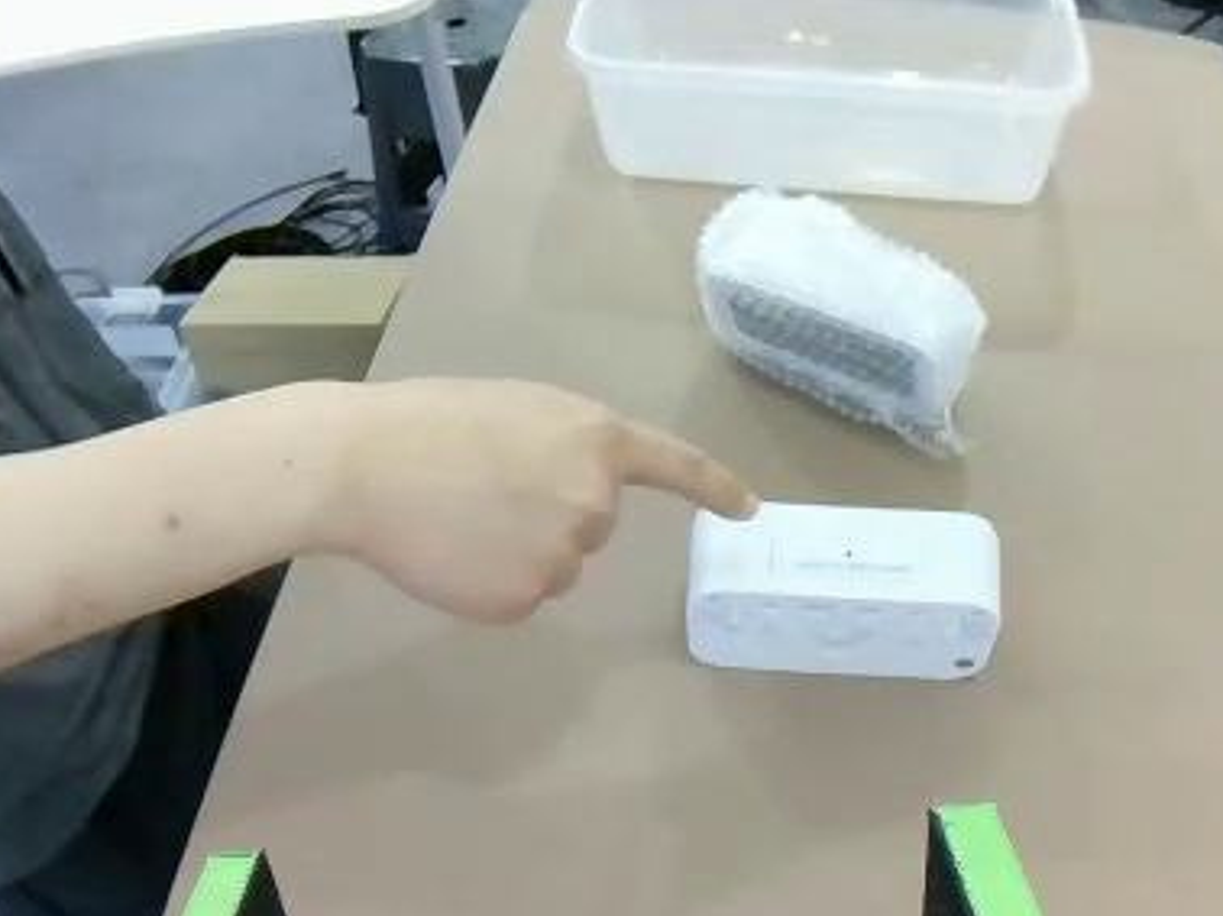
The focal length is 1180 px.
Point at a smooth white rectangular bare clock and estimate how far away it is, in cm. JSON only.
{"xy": [842, 590], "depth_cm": 47.9}
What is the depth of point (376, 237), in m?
2.111
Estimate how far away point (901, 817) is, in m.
0.490
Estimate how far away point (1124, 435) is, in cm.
60.5
